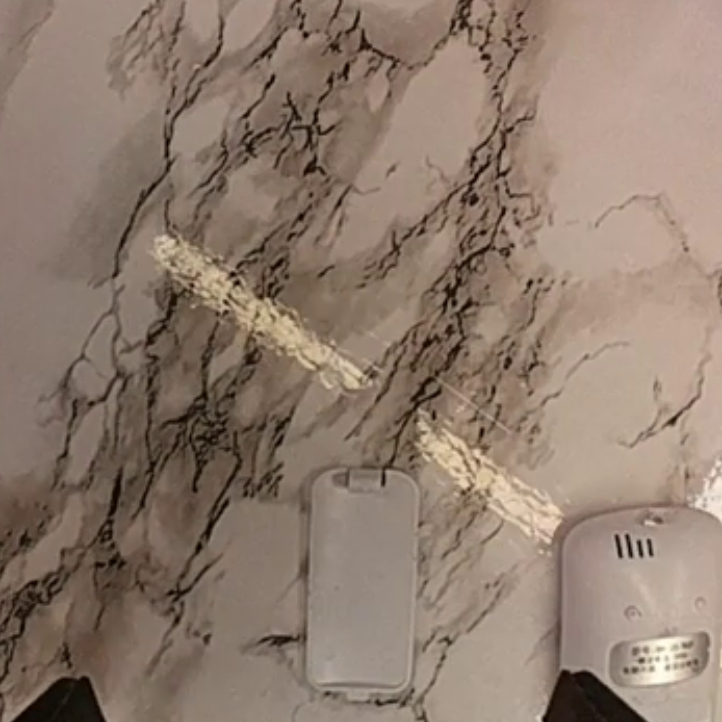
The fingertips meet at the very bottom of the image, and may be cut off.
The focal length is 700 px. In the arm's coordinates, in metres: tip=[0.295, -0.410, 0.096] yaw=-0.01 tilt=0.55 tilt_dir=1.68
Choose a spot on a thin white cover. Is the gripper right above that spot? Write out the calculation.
Thin white cover: at (361, 583)
Going straight down, the gripper lands at: (349, 598)
Gap right in the picture ≈ 0.003 m
Gap up in the picture ≈ 0.004 m
Picture right, in the arm's axes = (cos(yaw), sin(yaw)) = (cos(-0.01), sin(-0.01)) = (1.000, -0.010)
Picture up, in the arm's axes = (-sin(yaw), cos(yaw)) = (0.010, 1.000)
Move = gap right × picture right + gap up × picture up = 0.003 × (1.000, -0.010) + 0.004 × (0.010, 1.000) = (0.003, 0.004) m
Target = tip + move = (0.295, -0.410) + (0.003, 0.004) = (0.298, -0.406) m
Distance to move = √(0.003² + 0.004²) = 0.005 m
Lined up (within 0.02 m)? 0.005 < 0.02, so yes
